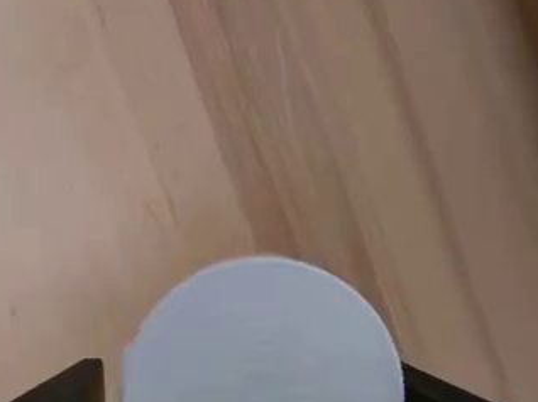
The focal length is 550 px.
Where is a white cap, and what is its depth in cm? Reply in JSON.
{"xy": [263, 385], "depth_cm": 8.6}
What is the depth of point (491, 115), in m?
0.147
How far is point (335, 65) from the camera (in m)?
0.147
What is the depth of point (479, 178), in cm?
14.9
